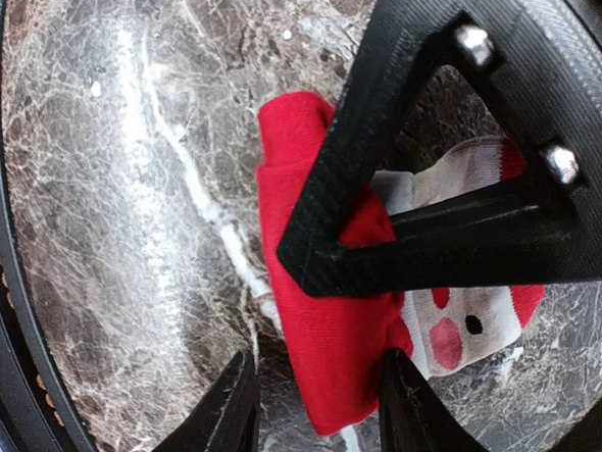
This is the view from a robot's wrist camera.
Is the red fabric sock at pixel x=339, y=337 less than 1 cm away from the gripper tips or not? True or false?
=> false
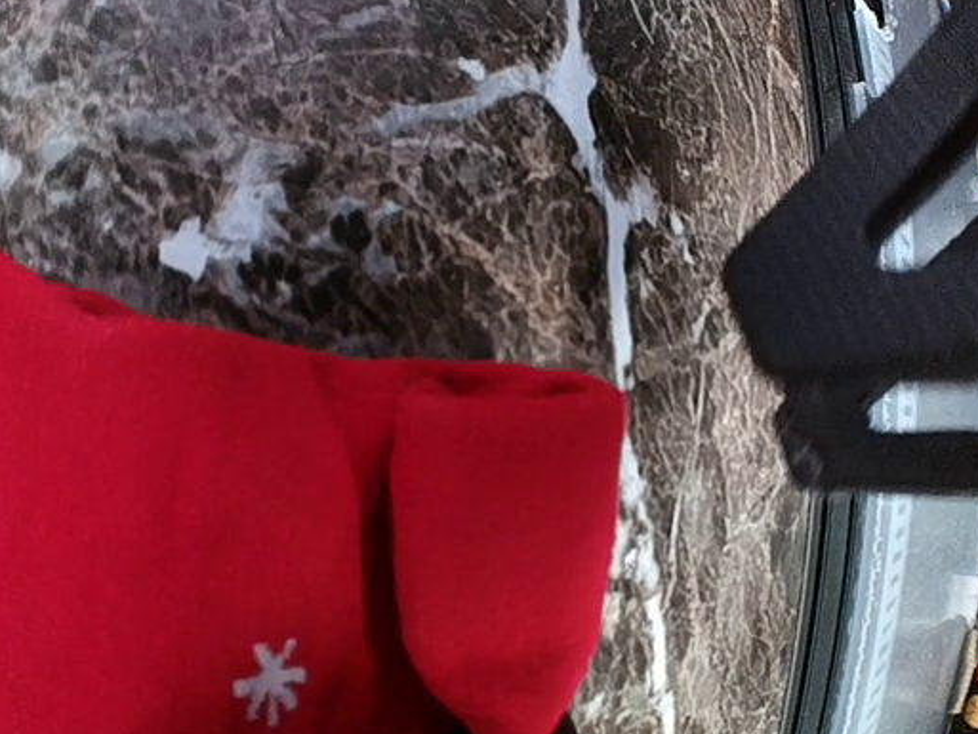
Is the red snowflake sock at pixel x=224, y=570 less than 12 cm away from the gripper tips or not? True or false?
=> true
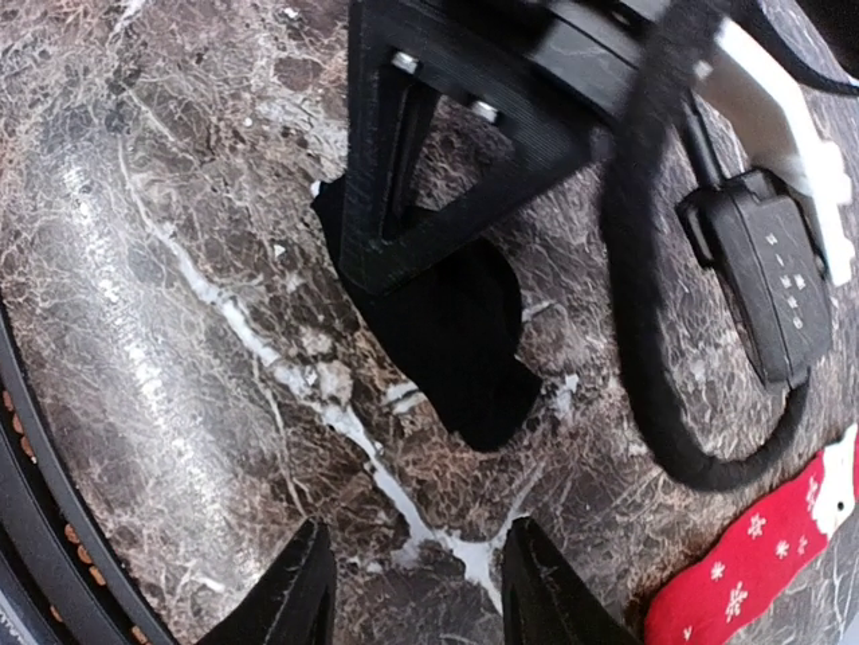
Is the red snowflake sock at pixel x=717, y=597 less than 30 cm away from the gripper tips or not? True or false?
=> true
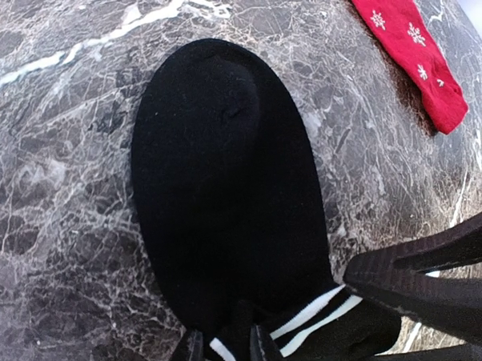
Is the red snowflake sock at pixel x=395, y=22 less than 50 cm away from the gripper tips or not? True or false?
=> true
